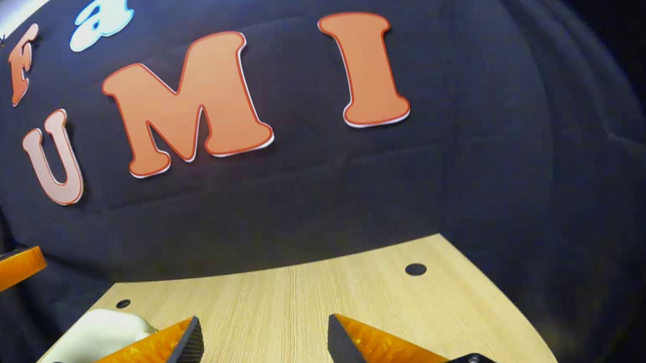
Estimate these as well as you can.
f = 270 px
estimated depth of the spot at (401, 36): 54.4 centimeters
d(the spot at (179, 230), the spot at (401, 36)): 79.3 centimeters
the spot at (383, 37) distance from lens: 53.9 centimeters
